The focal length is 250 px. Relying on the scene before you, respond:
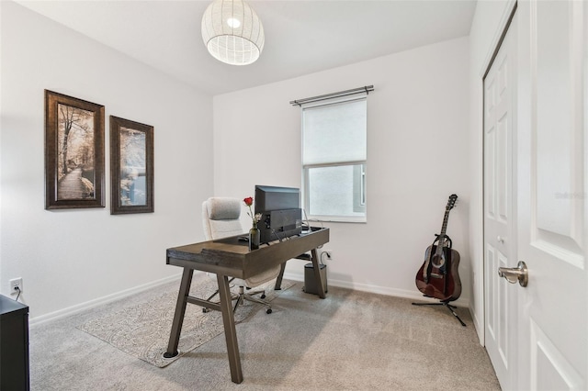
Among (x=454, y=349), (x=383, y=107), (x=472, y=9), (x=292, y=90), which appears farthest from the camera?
(x=292, y=90)

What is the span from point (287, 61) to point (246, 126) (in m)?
1.17

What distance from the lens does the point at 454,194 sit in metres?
2.63

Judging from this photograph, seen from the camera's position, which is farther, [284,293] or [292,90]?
[292,90]

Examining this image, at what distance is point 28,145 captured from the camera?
224cm

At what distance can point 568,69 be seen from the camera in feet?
1.77

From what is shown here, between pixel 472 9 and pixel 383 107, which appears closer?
pixel 472 9

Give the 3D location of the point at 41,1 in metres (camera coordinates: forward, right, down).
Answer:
(2.16, -2.14, -1.65)

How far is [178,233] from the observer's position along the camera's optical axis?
360 cm

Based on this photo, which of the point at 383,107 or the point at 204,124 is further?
the point at 204,124

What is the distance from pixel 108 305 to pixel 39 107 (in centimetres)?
203

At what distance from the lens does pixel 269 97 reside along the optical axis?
3.69 m

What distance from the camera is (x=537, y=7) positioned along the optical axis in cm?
70

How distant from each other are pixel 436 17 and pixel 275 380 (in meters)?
3.22

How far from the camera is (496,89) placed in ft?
5.31

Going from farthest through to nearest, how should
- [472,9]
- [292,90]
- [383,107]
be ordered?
[292,90], [383,107], [472,9]

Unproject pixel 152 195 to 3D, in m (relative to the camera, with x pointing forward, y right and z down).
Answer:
(3.26, -1.82, -0.01)

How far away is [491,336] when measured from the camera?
5.60ft

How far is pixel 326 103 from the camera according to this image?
328 cm

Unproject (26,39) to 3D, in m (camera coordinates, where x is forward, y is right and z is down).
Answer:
(2.24, -2.36, -1.37)

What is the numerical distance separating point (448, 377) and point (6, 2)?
174 inches

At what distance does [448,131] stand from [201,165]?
3348mm

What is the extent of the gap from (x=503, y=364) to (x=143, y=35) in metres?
3.93
